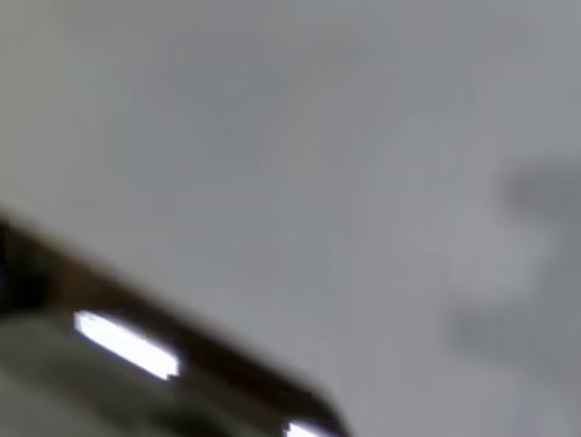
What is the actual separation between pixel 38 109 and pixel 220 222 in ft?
0.386

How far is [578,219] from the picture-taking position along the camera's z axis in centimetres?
52.8

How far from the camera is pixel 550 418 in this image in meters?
0.532

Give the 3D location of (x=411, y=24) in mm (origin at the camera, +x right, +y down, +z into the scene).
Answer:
(63, -102, 542)

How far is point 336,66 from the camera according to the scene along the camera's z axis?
1.803 ft

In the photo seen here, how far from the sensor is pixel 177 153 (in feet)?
1.858

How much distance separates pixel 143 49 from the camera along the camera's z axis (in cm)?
56.9

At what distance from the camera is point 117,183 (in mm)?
573

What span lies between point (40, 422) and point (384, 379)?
179 millimetres

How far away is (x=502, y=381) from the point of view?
0.536 m

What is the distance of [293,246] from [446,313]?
0.287 ft

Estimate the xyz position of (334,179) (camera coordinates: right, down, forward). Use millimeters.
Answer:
(23, -20, 551)

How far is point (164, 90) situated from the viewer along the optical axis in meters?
0.567

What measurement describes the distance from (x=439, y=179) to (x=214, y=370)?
16.4 centimetres

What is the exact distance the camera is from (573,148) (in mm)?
527

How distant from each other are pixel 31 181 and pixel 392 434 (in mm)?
235

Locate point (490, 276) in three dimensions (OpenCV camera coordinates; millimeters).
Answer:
(103, 30, 536)

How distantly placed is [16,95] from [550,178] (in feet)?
0.952
